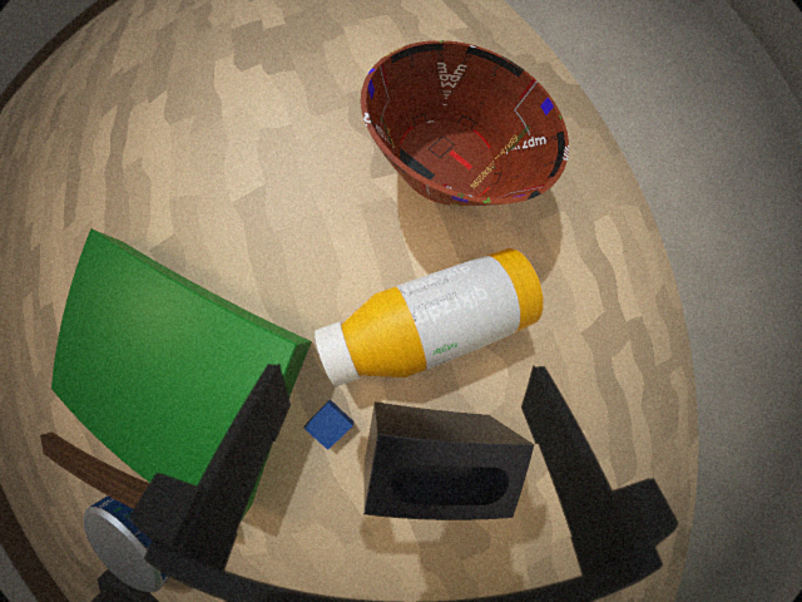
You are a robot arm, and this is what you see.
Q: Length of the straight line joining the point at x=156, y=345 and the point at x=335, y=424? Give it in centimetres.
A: About 10.7 cm.
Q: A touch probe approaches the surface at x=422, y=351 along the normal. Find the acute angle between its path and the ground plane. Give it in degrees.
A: About 60 degrees.
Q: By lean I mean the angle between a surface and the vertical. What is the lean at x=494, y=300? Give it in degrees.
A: About 88 degrees.
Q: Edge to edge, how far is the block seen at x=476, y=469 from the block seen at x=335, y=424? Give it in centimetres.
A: About 1.0 cm.
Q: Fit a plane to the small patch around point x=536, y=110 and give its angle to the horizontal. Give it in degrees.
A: About 69 degrees.
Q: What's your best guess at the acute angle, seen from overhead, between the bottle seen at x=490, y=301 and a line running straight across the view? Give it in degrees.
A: About 20 degrees.
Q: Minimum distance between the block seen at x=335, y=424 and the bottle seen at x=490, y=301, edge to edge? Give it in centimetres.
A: About 1.6 cm.
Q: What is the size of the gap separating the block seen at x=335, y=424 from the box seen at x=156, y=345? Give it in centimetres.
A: About 1.5 cm.
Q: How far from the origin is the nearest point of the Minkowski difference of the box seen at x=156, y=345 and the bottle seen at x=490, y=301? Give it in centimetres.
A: About 0.8 cm.
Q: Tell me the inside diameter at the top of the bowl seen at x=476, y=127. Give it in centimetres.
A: About 10.8 cm.
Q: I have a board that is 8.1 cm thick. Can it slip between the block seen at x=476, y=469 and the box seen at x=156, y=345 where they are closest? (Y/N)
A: N.
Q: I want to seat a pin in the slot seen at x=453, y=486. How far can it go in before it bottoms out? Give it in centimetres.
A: About 1.9 cm.
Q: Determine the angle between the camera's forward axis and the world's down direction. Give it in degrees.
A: About 8 degrees.
